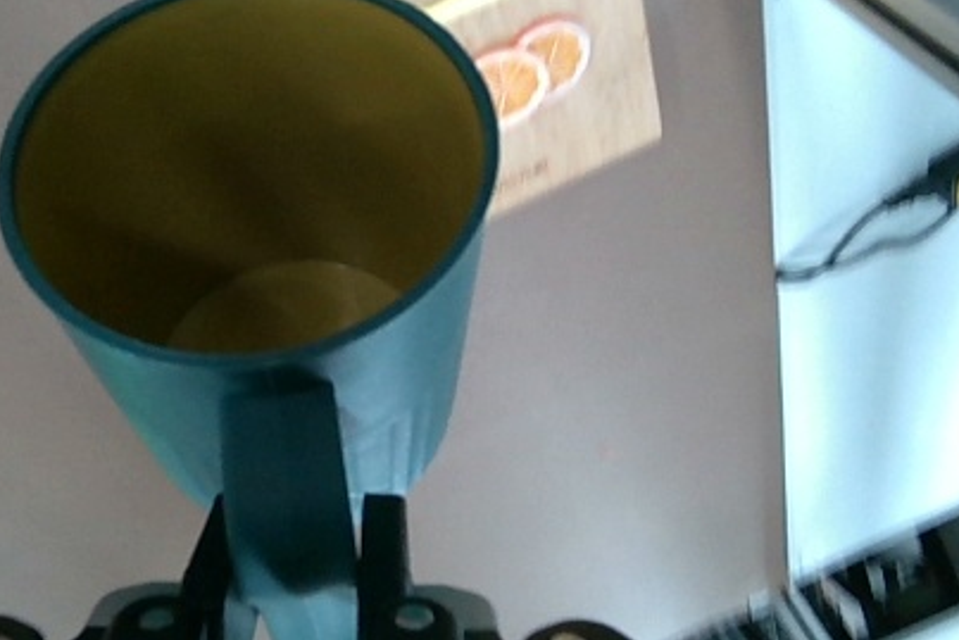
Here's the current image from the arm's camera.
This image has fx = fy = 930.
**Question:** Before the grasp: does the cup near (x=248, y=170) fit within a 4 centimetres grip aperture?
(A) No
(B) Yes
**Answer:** (A)

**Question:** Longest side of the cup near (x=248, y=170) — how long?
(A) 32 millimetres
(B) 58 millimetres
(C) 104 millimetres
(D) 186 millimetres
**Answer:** (C)

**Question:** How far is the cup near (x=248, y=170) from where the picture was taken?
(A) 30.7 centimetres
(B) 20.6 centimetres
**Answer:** (B)

